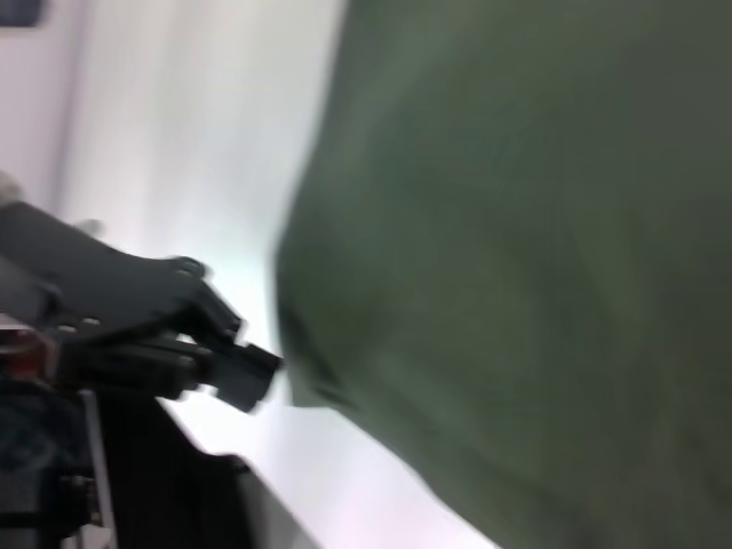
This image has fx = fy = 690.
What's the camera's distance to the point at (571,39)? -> 229mm
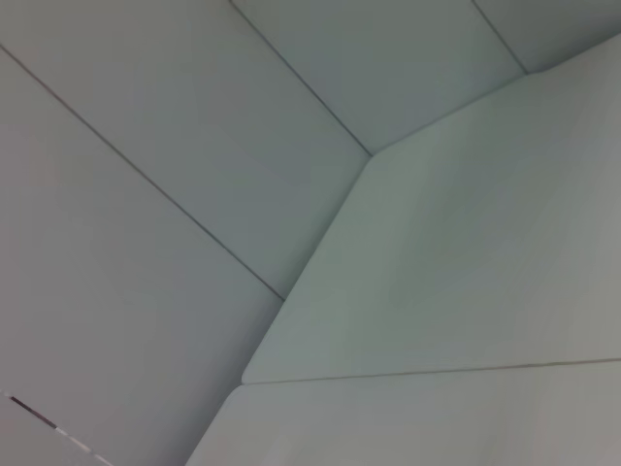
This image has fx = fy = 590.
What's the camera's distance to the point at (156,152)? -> 1032mm
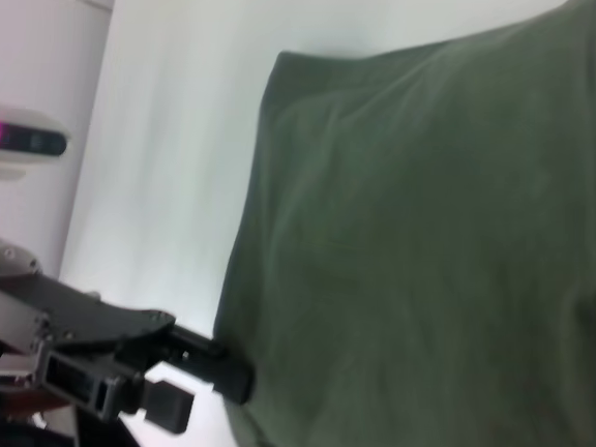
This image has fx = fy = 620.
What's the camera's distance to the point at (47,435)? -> 1959mm
